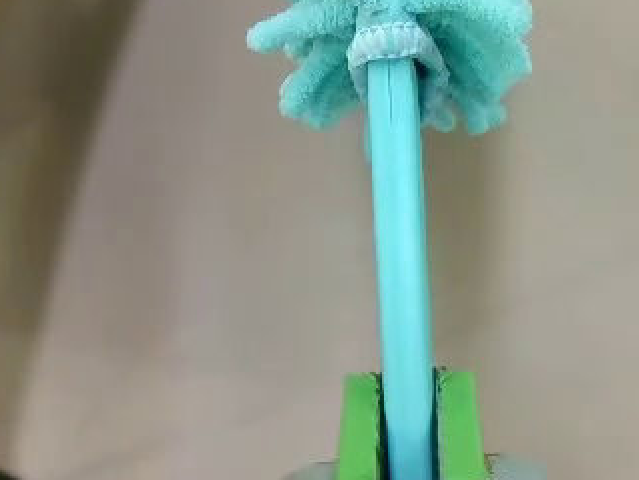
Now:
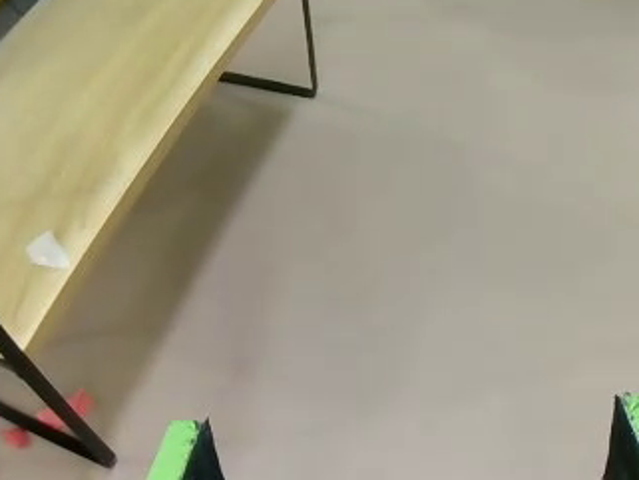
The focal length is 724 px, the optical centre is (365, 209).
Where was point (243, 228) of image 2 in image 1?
[115, 144]
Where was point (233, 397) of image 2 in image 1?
[139, 388]
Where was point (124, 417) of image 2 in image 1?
[23, 433]
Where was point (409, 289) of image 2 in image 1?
[338, 202]
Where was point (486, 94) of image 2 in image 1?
out of view
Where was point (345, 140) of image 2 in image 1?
out of view
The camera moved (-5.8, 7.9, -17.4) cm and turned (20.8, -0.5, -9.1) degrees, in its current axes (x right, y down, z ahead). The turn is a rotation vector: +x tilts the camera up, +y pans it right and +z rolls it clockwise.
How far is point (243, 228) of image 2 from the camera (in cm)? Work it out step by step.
In image 1: (115, 144)
Lens distortion: too large to triangulate
Depth ≈ 61.2 cm
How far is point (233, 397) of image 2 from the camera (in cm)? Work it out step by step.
In image 1: (139, 388)
Lens distortion: too large to triangulate
Depth ≈ 51.4 cm
